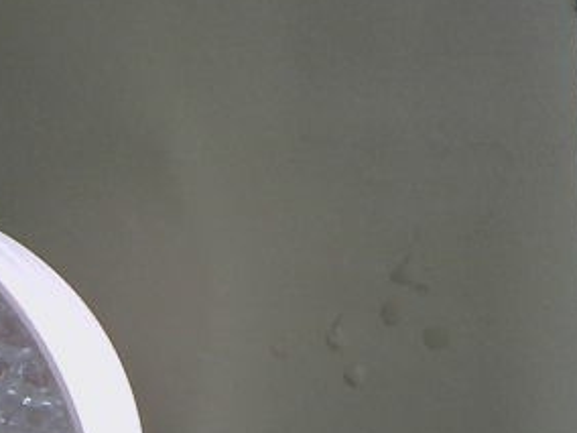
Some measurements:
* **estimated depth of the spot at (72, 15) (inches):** 14.2
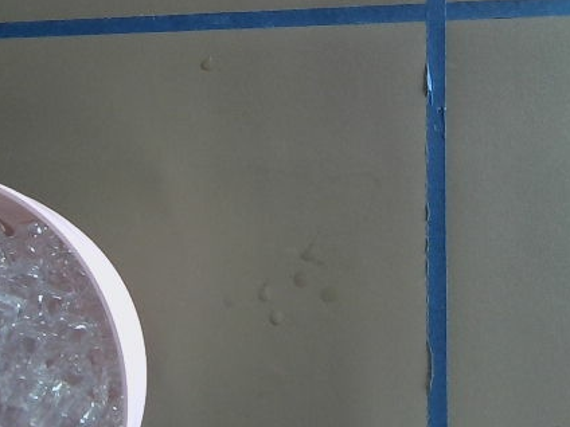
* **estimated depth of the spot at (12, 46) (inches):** 14.8
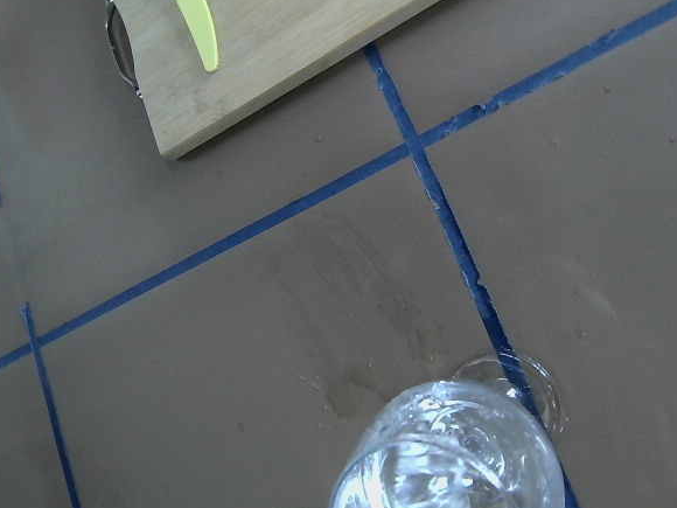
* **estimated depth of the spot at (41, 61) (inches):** 20.6
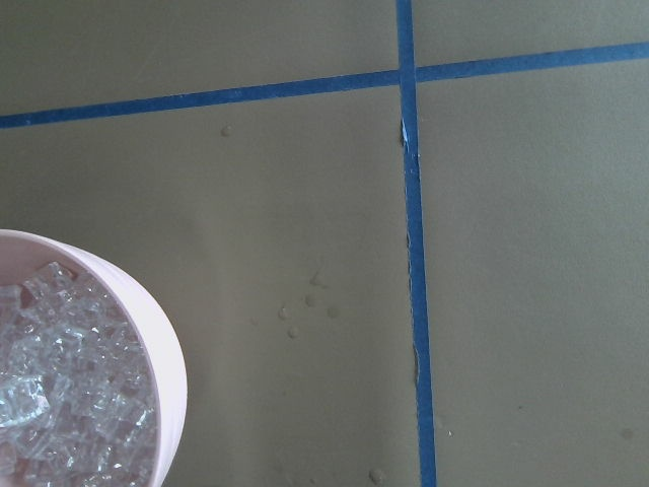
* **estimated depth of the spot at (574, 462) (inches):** 11.8
